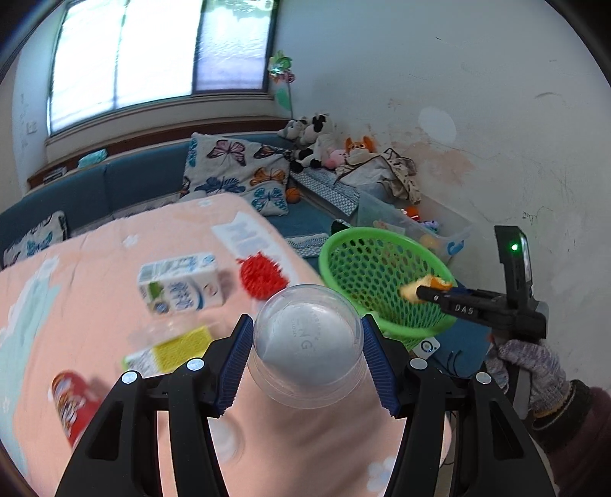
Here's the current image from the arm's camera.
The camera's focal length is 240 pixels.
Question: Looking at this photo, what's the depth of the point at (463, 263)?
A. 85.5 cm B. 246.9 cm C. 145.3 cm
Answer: A

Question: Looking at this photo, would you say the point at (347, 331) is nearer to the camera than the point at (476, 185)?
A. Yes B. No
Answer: A

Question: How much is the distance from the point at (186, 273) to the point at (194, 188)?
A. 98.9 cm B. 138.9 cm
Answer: A

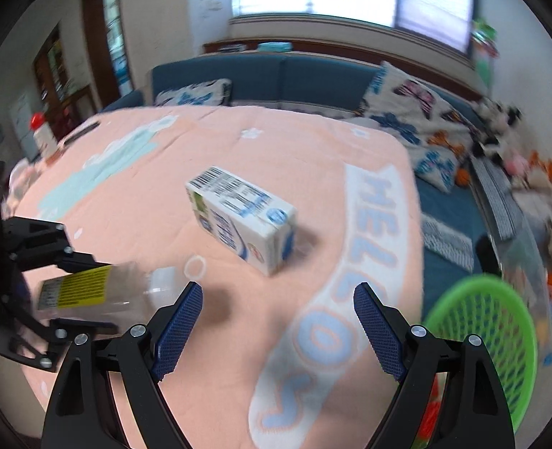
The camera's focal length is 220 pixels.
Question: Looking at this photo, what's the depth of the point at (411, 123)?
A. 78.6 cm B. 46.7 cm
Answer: A

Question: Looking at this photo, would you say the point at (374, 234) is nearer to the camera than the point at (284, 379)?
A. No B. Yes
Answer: A

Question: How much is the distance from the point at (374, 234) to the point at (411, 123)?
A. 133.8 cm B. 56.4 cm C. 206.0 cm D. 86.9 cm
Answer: D

